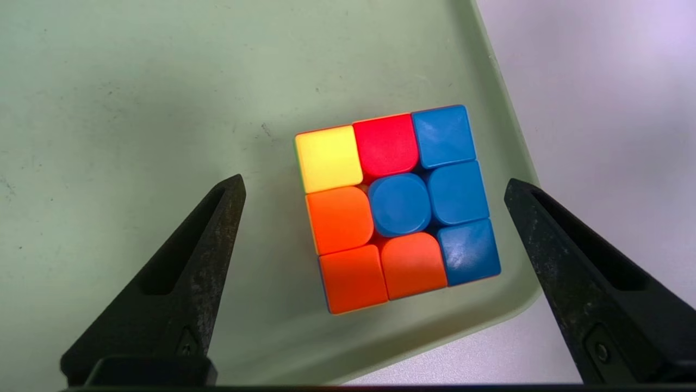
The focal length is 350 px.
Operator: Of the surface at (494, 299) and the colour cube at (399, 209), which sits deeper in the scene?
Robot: surface at (494, 299)
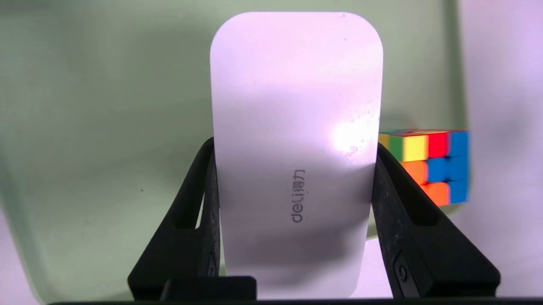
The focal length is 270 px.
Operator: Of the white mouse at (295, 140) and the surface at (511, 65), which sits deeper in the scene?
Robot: surface at (511, 65)
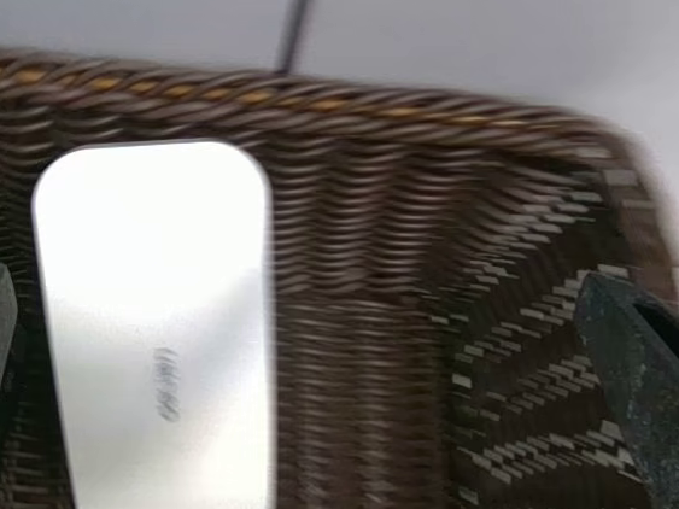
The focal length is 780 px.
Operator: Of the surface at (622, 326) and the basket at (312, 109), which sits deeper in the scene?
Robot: basket at (312, 109)
